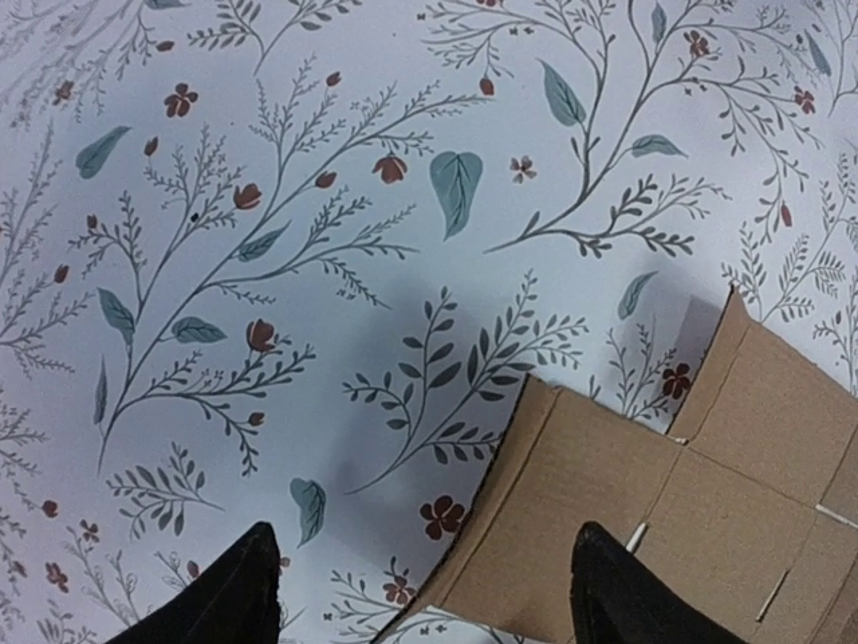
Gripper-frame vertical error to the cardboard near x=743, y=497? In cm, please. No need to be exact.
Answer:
5 down
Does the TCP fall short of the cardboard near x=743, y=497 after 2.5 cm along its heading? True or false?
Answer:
True
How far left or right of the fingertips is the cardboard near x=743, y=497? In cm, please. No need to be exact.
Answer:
14 right
